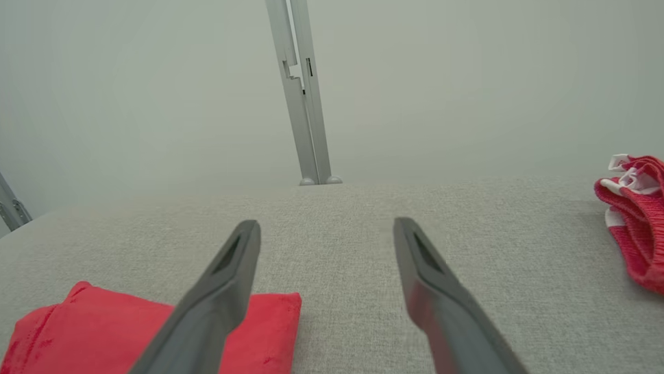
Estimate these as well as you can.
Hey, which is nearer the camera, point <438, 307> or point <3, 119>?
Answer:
point <438, 307>
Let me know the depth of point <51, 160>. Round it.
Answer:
37 inches
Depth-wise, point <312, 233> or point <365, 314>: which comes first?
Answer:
point <365, 314>
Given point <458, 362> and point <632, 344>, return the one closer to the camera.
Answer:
point <458, 362>
